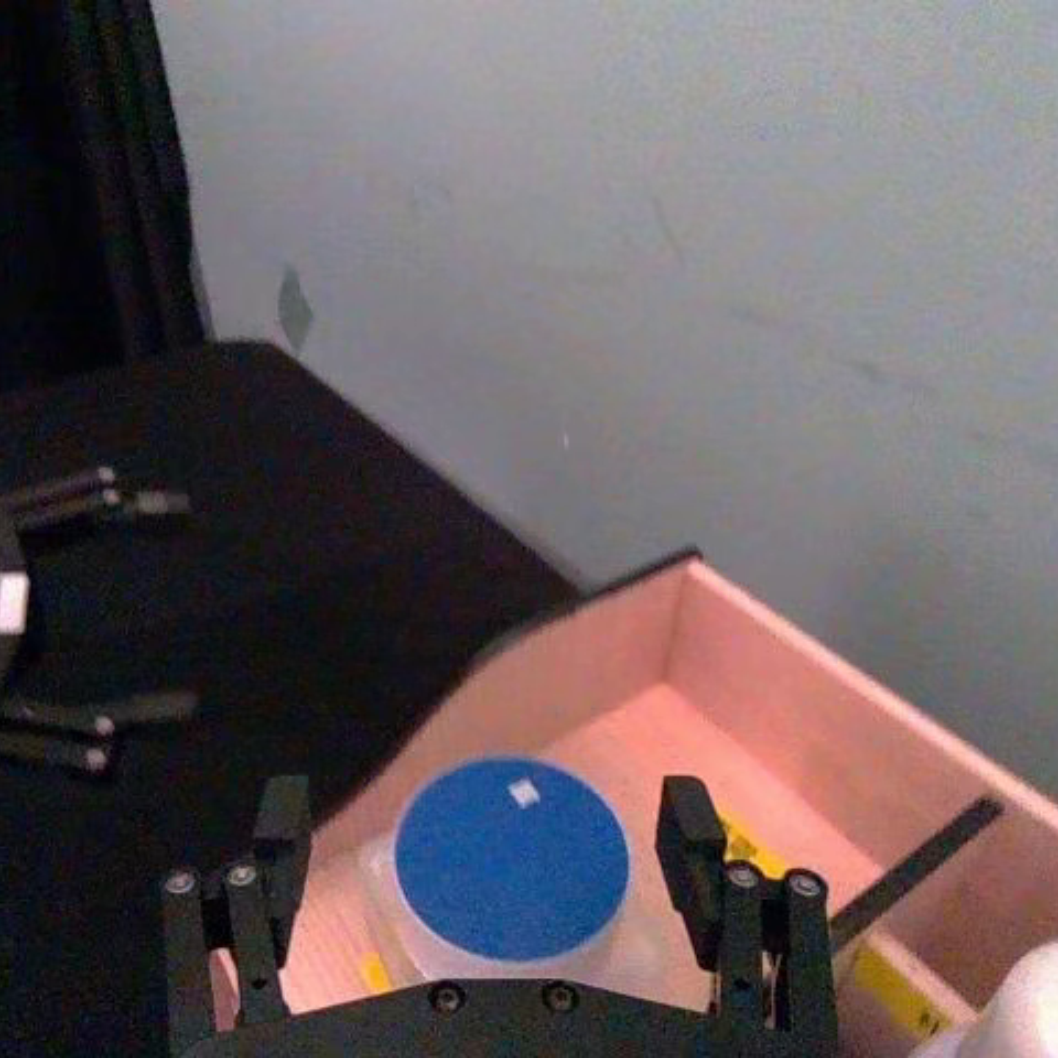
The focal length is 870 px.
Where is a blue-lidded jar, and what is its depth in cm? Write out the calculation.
Position in the image: (514, 862)
Edges: (395, 859), (629, 859)
Size in the image = 629 - 395 = 234 px
True size: about 5.2 cm
Depth = focal length * true size / size in the image = 870 * 5.2 / 234 = 19.3 cm
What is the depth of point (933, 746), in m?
0.22
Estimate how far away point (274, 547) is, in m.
0.52
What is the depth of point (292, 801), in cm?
15.1
